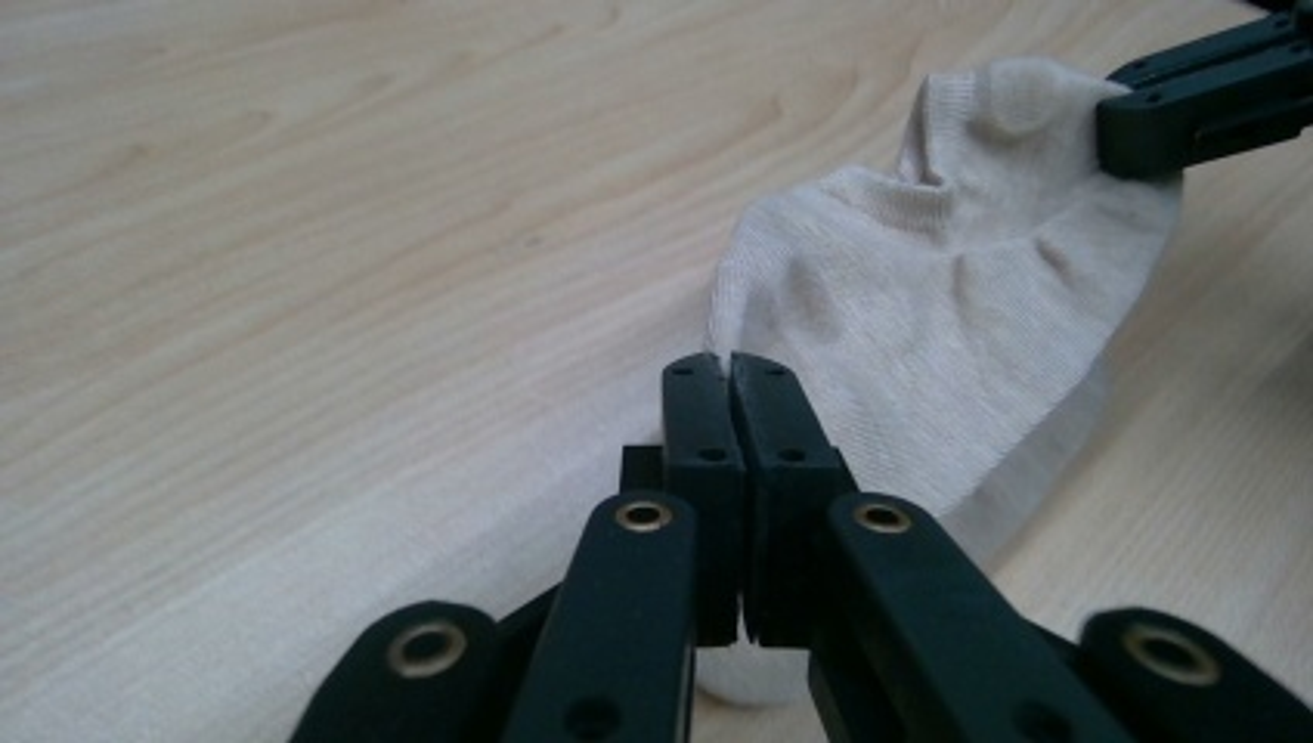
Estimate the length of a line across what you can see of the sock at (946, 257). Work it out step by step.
Real size ~ 8.0 cm
Endpoints: (832, 175), (1097, 364)
Size in pixels = sqrt((1097 - 832)**2 + (364 - 175)**2) = 325 px
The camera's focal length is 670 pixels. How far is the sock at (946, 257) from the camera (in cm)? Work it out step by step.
Depth = focal length * real size / size in pixels = 670 * 8.0 / 325 = 16.5 cm
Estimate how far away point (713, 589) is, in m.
0.078
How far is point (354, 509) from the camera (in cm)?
16.8
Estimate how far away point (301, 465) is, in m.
0.174
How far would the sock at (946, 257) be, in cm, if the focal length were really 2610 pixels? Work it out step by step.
Depth = focal length * real size / size in pixels = 2610 * 8.0 / 325 = 64.2 cm
